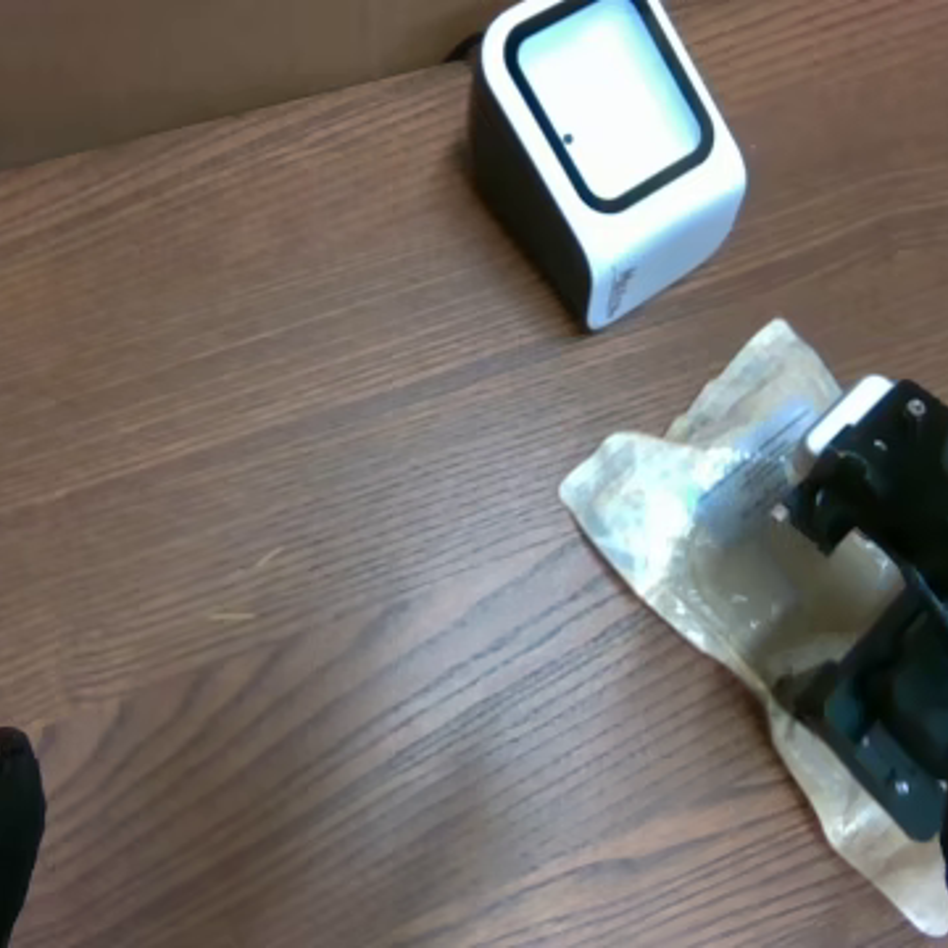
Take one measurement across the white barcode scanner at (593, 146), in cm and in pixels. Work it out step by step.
Real size ≈ 10.6 cm
Edge pixels: (491, 205), (702, 85)
Size in the image = √((702 − 491)² + (205 − 85)²) = 243 px
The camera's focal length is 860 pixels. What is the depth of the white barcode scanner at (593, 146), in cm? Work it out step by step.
Distance from the camera = focal length × real size ÷ size in the image = 860 × 10.6 ÷ 243 = 37.5 cm
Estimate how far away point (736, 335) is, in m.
0.42
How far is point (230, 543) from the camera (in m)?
0.36
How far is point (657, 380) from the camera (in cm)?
40.5
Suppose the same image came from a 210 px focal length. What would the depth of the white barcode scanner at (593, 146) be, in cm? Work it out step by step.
Distance from the camera = focal length × real size ÷ size in the image = 210 × 10.6 ÷ 243 = 9.2 cm
